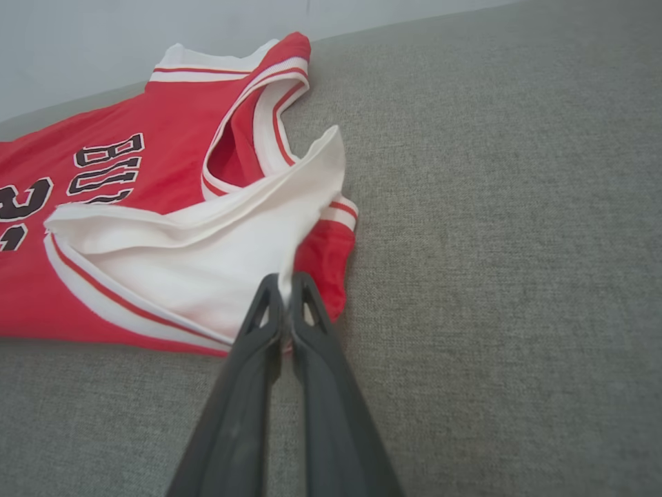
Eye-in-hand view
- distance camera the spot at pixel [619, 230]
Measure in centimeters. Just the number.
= 13.9
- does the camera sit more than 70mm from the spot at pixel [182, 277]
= yes
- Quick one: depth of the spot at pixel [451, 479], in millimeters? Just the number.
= 107
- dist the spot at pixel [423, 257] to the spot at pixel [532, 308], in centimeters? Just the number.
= 4.2
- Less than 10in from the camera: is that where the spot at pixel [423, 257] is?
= yes
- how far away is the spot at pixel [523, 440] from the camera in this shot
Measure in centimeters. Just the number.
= 10.9
